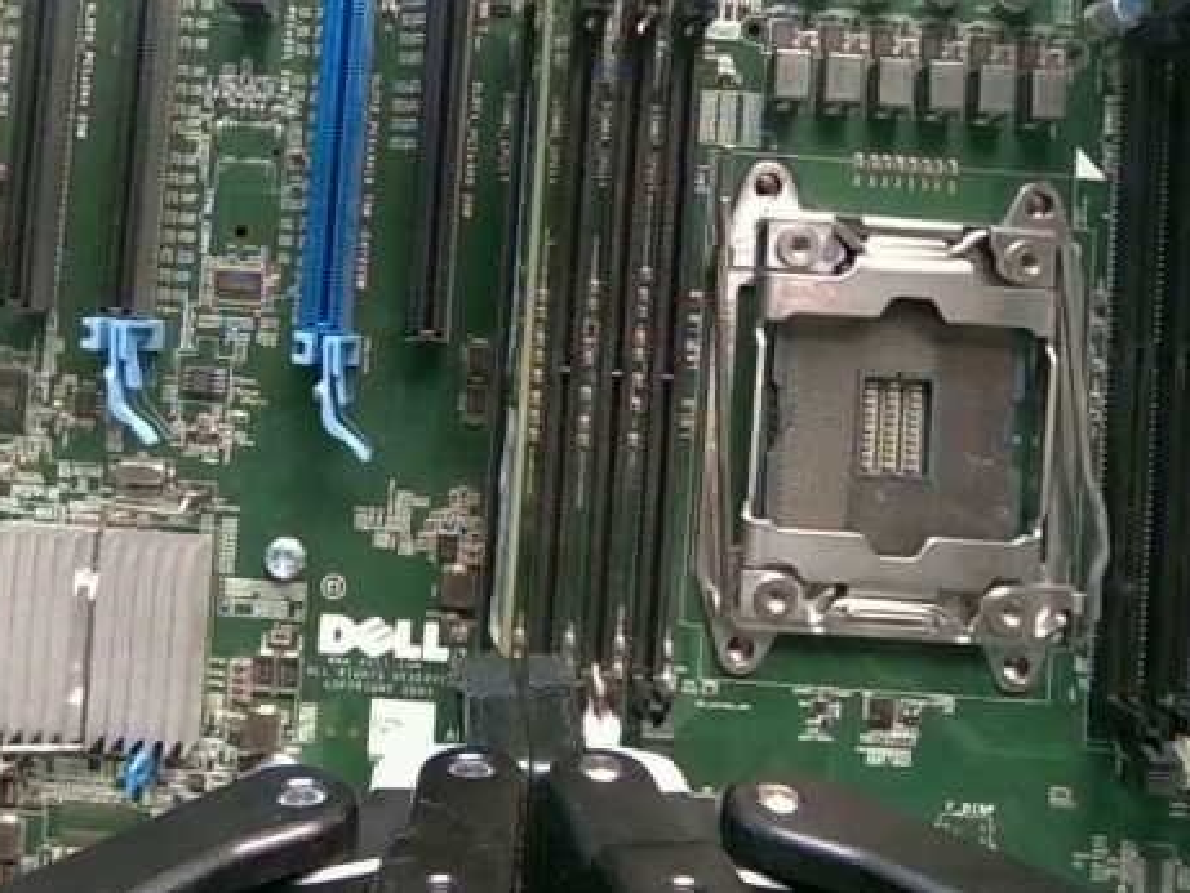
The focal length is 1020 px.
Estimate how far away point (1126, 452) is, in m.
0.20
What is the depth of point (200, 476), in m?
0.21
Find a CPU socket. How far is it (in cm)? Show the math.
Location: (889, 396)
Endpoints: (891, 639), (907, 221)
Apparent span = √((907 - 891)² + (639 - 221)²) = 418 px
True span ≈ 8.4 cm
Depth = focal length × true span / apparent span = 1020 × 8.4 / 418 = 20.5 cm
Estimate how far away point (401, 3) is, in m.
0.21
